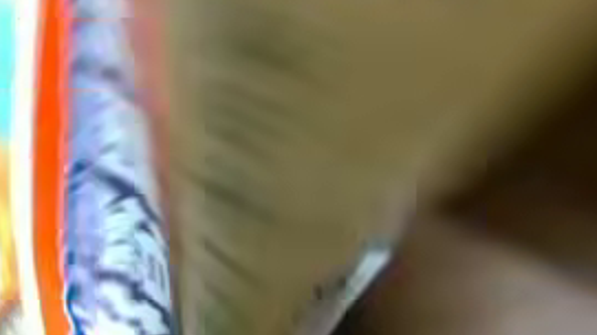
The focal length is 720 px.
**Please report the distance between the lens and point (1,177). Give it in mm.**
132 mm

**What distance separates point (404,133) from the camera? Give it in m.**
0.118 m

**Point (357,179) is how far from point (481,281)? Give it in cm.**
2.6 cm

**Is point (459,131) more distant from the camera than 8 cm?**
yes

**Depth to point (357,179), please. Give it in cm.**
11.8 cm

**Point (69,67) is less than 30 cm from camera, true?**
yes

